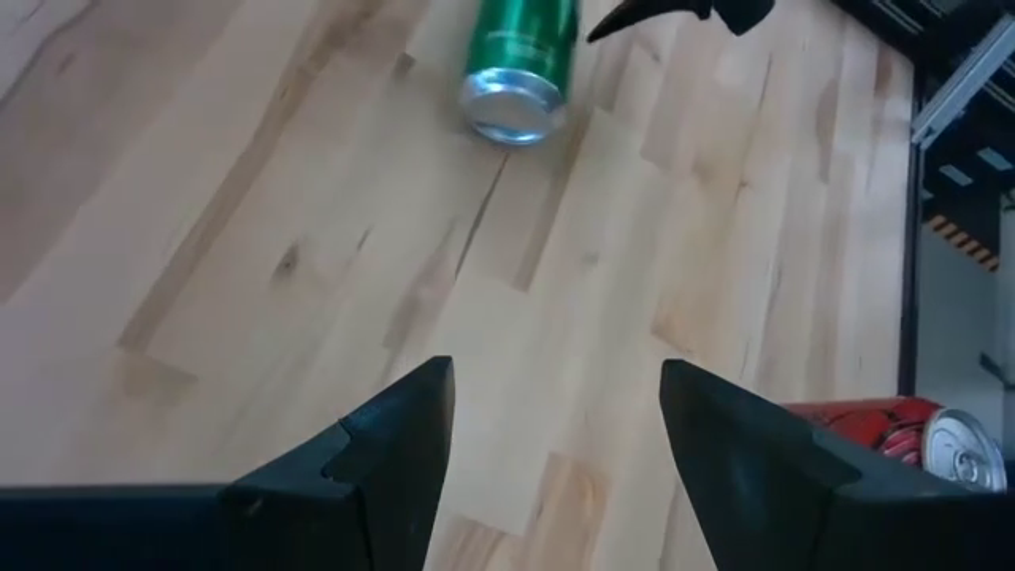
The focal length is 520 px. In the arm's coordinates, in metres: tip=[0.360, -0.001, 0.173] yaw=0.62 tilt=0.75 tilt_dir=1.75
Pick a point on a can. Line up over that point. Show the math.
Can: at (513, 97)
Spot straight below the gripper: (406, 425)
Error right in the picture ~ 0.041 m
Error up in the picture ~ 0.181 m
Picture right, in the arm's axes = (cos(yaw), sin(yaw)) = (cos(0.62), sin(0.62)) = (0.814, 0.581)
Picture up, in the arm's axes = (-sin(yaw), cos(yaw)) = (-0.581, 0.814)
Move = error right * picture right + error up * picture up = 0.041 * (0.814, 0.581) + 0.181 * (-0.581, 0.814) = (-0.072, 0.171) m
Target = tip + move = (0.360, -0.001) + (-0.072, 0.171) = (0.288, 0.170) m
Length of the move = sqrt((-0.072)**2 + 0.171**2) = 0.186 m
Already lined up (within 0.02 m)? 0.186 >= 0.02, so no
